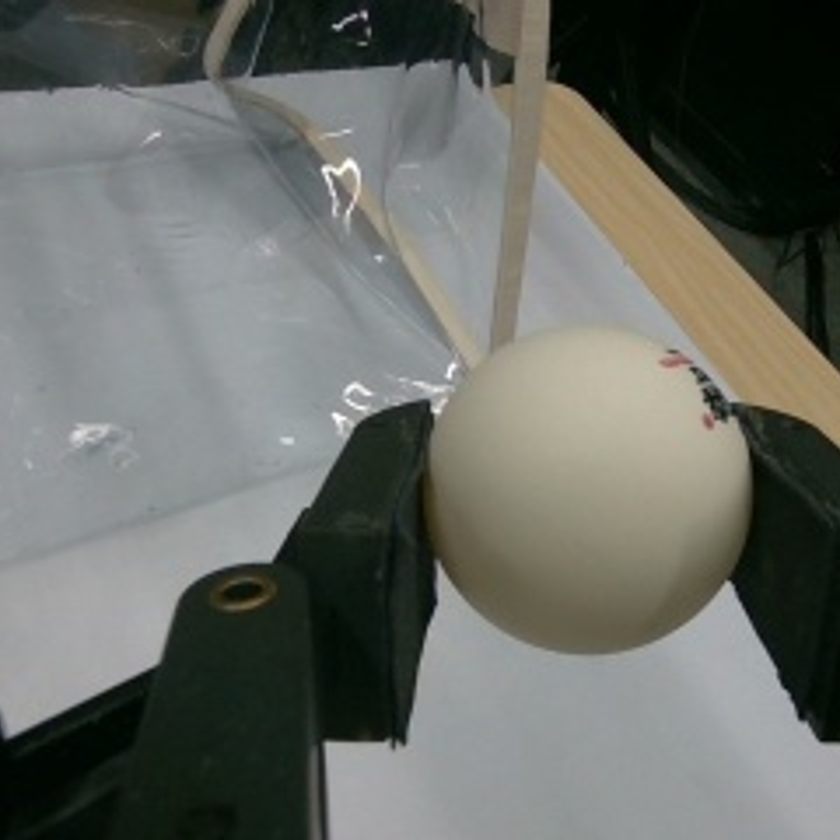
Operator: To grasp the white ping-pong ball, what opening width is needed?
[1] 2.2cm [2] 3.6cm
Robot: 2
